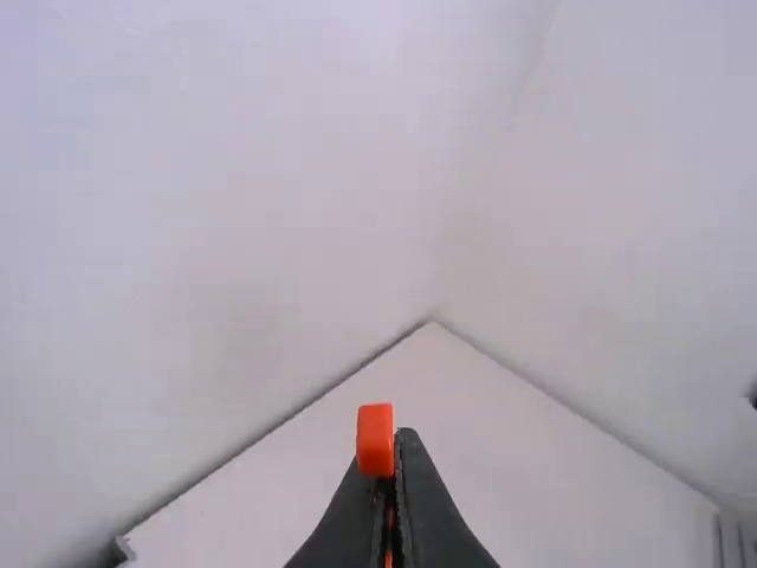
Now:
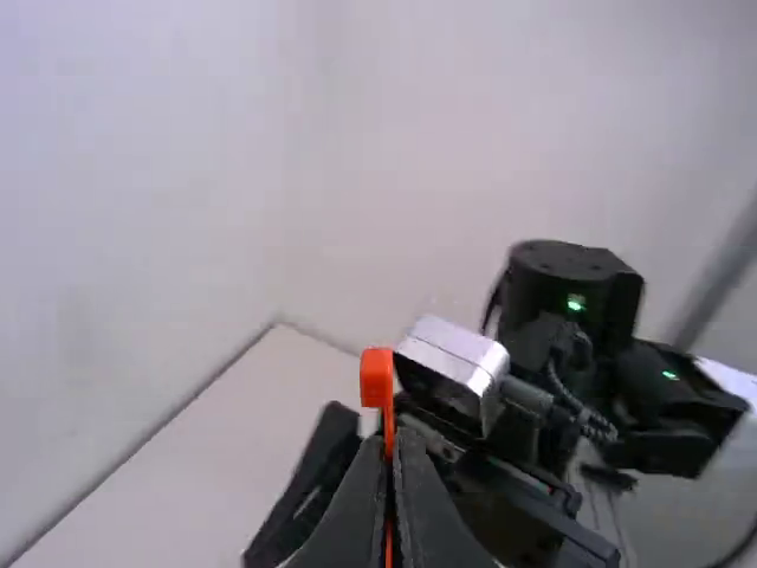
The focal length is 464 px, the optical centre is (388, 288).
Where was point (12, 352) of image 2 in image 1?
[236, 302]
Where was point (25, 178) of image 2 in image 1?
[272, 157]
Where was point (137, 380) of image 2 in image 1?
[313, 347]
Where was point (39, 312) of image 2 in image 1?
[259, 273]
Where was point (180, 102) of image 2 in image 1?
[392, 100]
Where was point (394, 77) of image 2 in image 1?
[592, 84]
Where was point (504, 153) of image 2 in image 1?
[711, 170]
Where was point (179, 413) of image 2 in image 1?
[337, 385]
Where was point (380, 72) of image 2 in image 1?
[576, 79]
